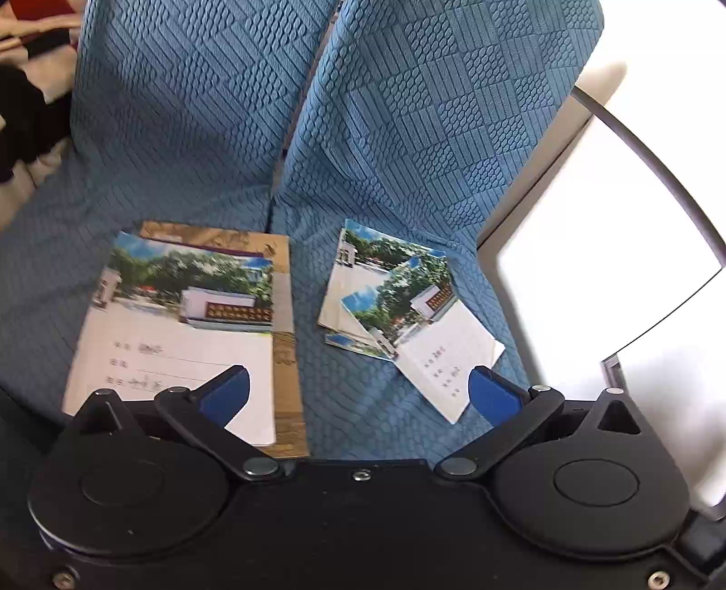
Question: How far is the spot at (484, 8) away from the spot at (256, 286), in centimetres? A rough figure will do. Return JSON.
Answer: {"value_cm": 44}

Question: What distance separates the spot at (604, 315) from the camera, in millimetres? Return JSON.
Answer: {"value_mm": 413}

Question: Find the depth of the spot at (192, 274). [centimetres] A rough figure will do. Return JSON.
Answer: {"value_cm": 30}

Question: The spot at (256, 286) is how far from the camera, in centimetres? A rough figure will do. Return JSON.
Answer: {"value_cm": 32}

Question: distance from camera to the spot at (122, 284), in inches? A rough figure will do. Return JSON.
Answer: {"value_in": 10}

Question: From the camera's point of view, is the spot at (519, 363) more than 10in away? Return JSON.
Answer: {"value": true}

